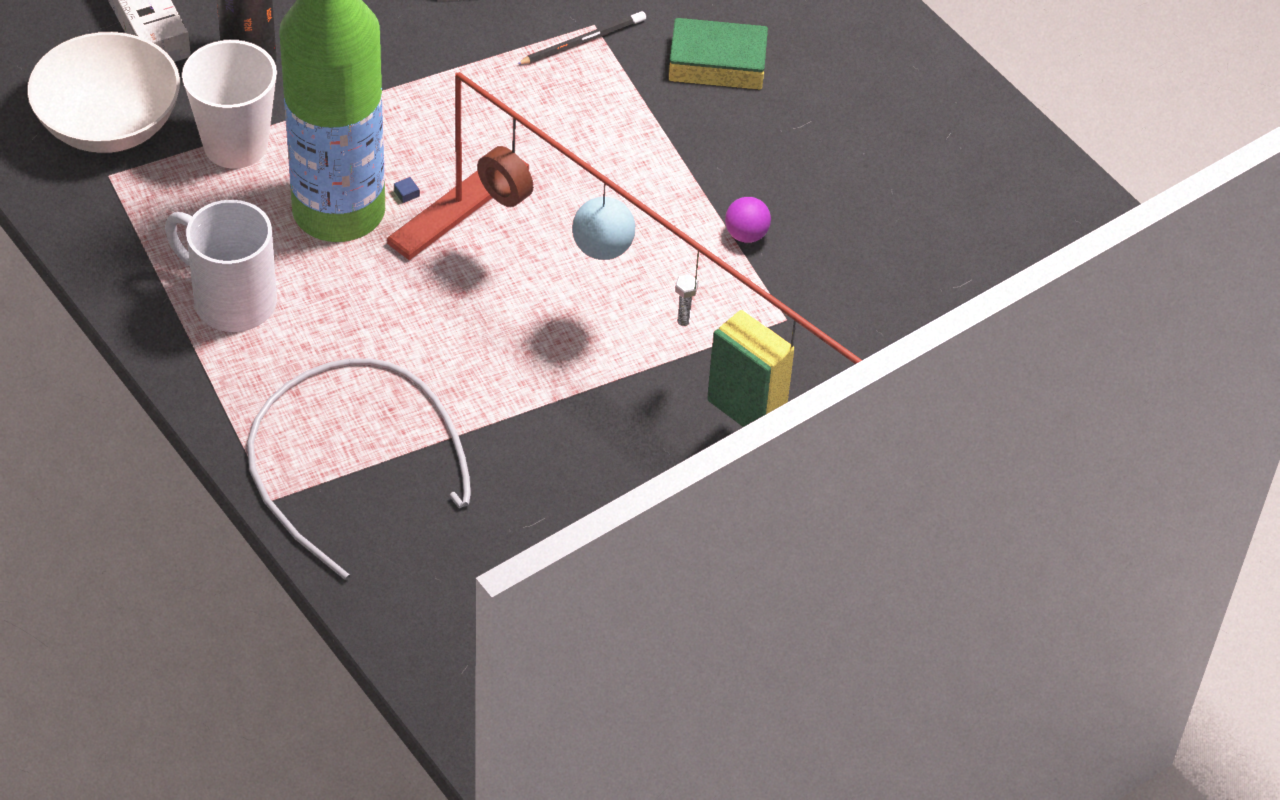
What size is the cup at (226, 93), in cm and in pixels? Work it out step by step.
Actual size ≈ 11.7 cm
Opposite edges: (218, 164), (233, 40)
Size in the image = sqrt((233 - 218)^2 + (164 - 40)^2) = 125 px
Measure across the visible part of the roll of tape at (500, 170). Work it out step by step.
Actual size ≈ 5.2 cm
Opposite edges: (488, 153), (522, 200)
Size in the image = sqrt((522 - 488)^2 + (200 - 153)^2) = 58 px
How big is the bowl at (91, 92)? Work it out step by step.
Actual size ≈ 14.0 cm
Opposite edges: (28, 92), (177, 92)
Size in the image = 177 - 28 = 149 px
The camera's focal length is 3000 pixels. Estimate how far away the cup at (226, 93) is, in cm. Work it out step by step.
Distance from the camera = focal length * actual size / size in the image = 3000 * 11.7 / 125 = 280.8 cm
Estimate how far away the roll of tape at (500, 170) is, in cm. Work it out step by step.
Distance from the camera = focal length * actual size / size in the image = 3000 * 5.2 / 58 = 269.0 cm
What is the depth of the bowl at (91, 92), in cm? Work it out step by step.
Distance from the camera = focal length * actual size / size in the image = 3000 * 14.0 / 149 = 281.9 cm
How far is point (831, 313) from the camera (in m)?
2.77
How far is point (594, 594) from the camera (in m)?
2.21
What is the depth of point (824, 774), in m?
2.72
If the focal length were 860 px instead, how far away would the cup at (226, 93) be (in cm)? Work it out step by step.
Distance from the camera = focal length * actual size / size in the image = 860 * 11.7 / 125 = 80.5 cm
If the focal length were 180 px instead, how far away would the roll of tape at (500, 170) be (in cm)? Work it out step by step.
Distance from the camera = focal length * actual size / size in the image = 180 * 5.2 / 58 = 16.1 cm
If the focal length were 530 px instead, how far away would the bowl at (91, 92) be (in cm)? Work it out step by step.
Distance from the camera = focal length * actual size / size in the image = 530 * 14.0 / 149 = 49.8 cm
